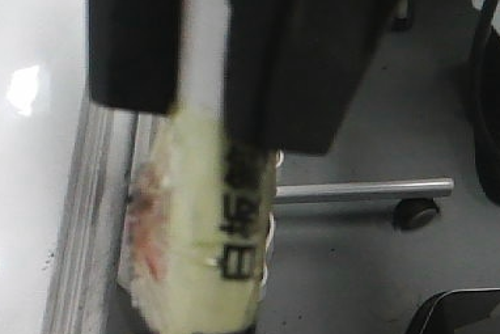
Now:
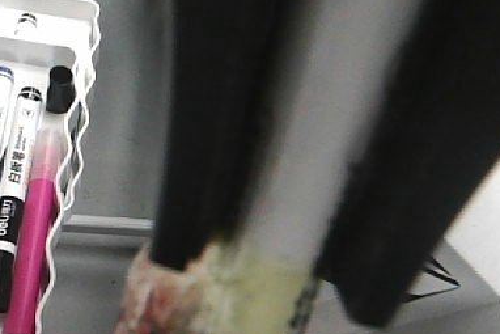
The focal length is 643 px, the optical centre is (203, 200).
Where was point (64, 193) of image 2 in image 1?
hidden
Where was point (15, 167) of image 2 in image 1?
hidden
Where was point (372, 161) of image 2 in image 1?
moved
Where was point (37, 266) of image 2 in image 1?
hidden
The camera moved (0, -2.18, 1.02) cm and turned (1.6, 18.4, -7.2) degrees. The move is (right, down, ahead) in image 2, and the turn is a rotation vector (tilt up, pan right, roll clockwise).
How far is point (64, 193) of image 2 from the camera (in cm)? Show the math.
Same point in image 1: hidden, so can't triangulate
Depth ≈ 39.1 cm
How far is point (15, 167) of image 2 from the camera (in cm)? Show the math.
Same point in image 1: hidden, so can't triangulate
Depth ≈ 37.8 cm
